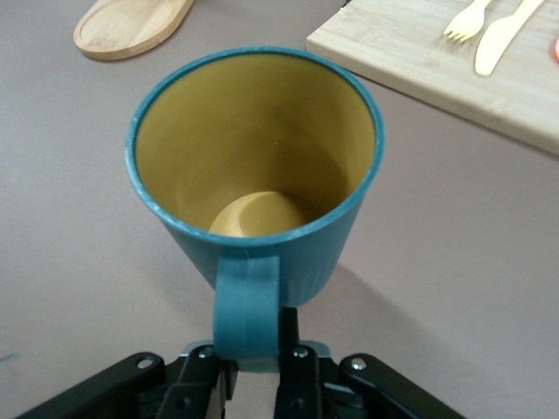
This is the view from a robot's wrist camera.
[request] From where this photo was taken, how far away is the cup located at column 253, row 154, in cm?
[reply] From where the picture was taken, the cup located at column 253, row 154 is about 17.0 centimeters away.
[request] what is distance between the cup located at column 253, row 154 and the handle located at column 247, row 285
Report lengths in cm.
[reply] Taking depth into account, the cup located at column 253, row 154 and the handle located at column 247, row 285 are 9.0 centimeters apart.
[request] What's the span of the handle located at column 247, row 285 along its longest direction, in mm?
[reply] From one end to the other, the handle located at column 247, row 285 is roughly 30 millimeters.
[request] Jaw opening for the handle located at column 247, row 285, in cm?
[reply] Measured across, the handle located at column 247, row 285 comes to 1.8 centimeters.
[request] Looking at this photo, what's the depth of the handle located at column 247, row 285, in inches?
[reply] Along the camera's viewing axis, the handle located at column 247, row 285 is 3.8 inches out.
